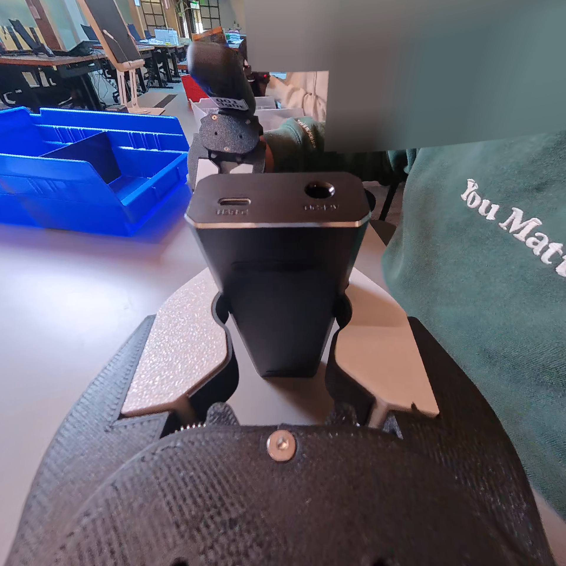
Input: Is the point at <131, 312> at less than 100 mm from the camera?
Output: Nope
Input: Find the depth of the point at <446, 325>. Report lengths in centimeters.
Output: ~21.1 cm
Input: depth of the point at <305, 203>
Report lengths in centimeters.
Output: ~6.7 cm
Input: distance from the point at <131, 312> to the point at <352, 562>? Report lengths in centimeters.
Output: ~26.1 cm
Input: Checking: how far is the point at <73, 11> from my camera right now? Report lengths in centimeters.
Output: ~407.3 cm
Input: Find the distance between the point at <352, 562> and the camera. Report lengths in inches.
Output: ~1.4 in
